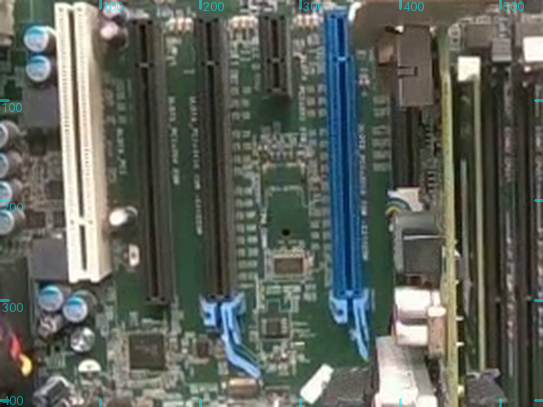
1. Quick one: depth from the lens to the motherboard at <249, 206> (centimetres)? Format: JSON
{"result_cm": 26.1}
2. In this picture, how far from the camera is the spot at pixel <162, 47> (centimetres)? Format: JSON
{"result_cm": 25.5}
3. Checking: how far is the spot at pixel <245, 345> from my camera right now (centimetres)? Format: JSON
{"result_cm": 26.6}
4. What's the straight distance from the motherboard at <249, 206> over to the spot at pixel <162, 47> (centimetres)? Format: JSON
{"result_cm": 5.8}
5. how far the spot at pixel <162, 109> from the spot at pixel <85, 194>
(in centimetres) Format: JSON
{"result_cm": 3.5}
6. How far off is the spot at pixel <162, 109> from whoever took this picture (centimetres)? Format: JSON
{"result_cm": 25.7}
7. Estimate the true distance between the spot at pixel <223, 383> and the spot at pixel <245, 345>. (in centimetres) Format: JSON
{"result_cm": 1.5}
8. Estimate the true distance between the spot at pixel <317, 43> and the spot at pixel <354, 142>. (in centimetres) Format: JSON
{"result_cm": 3.4}
